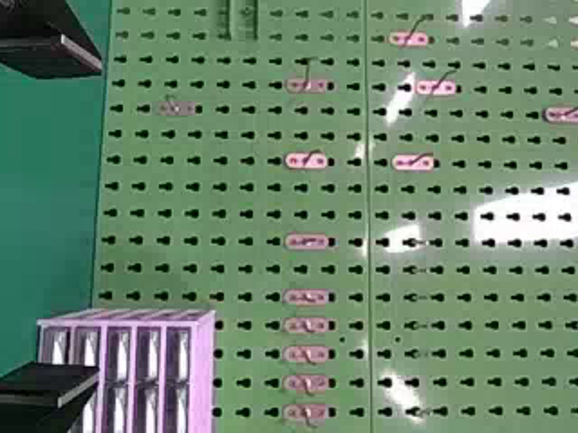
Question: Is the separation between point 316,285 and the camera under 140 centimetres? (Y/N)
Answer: Y

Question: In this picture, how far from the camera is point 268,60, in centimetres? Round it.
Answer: 75 centimetres

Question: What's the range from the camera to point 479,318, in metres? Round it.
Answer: 0.70 metres

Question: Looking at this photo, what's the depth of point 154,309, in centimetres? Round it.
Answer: 68 centimetres

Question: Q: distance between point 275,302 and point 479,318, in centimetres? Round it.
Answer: 37 centimetres

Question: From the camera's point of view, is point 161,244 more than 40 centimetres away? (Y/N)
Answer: Y

